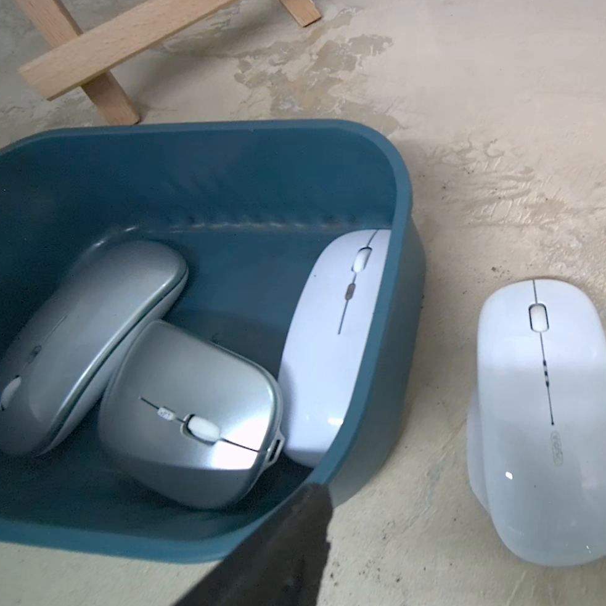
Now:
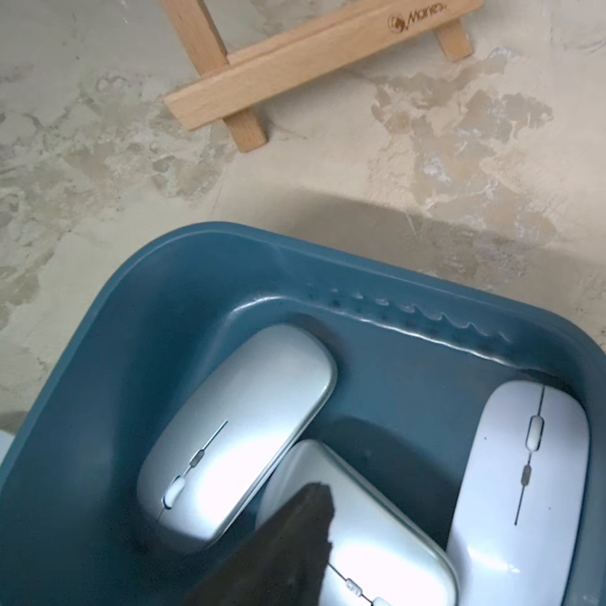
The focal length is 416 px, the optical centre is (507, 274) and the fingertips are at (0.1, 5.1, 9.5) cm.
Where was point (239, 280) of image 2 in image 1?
[93, 212]
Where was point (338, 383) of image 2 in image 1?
[189, 281]
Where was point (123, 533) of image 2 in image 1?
out of view
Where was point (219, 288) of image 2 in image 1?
[73, 220]
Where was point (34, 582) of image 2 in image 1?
out of view
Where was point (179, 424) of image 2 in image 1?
[23, 335]
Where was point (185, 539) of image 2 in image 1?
[21, 437]
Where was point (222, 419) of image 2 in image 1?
[62, 316]
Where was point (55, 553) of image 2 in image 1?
out of view
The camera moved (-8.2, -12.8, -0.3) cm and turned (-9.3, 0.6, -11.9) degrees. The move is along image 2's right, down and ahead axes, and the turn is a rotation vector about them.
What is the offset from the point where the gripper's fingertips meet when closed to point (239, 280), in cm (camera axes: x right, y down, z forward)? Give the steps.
Same point in image 1: (93, 212)
Lens distortion: small
Corrected for the turn = (93, 212) rotated by (9.3, -0.6, 11.9) degrees = (91, 48)
Shift in y = 48 - 280 = -232 px
Pixels from centre = 48 - 274 = -226 px
Depth = (focal length * move down - pixels from centre * move ahead) / shift = (416 * (-12.8) - (-226) * (-0.3)) / (-232) = (-5324.8 - 67.8) / (-232) = -5392.6 / (-232) = 23.2 cm
Right of the camera = (x - centre x) * depth / focal length = (239 - 507) * 23.2 / 416 = -14.9 cm
Down from the camera = (y - centre y) * depth / focal length = (280 - 274) * 23.2 / 416 = 0.3 cm
Offset = (right, down, depth) - fingertips = (-14.9, 0.3, 23.2) - (0.1, 5.1, 9.5) = (-15.0, -4.8, 13.7) cm
Between the fingers? no
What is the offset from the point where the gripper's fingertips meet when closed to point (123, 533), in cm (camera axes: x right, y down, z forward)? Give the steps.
Same point in image 1: out of view, so can't triangulate
Depth ~ 20.4 cm
Right of the camera ~ -18.9 cm
Down from the camera ~ 11.9 cm
Offset = (right, down, depth) - fingertips = (-18.9, 11.9, 20.4) - (0.1, 5.1, 9.5) = (-19.0, 6.8, 10.9) cm
Between the fingers? no
